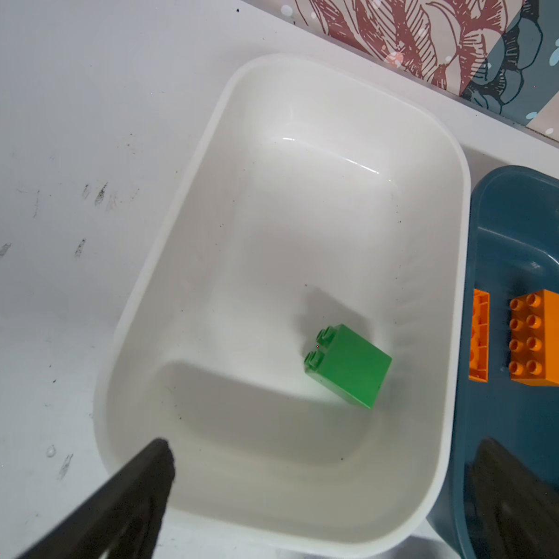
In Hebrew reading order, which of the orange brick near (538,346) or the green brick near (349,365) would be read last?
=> the green brick
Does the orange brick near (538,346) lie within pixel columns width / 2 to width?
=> yes
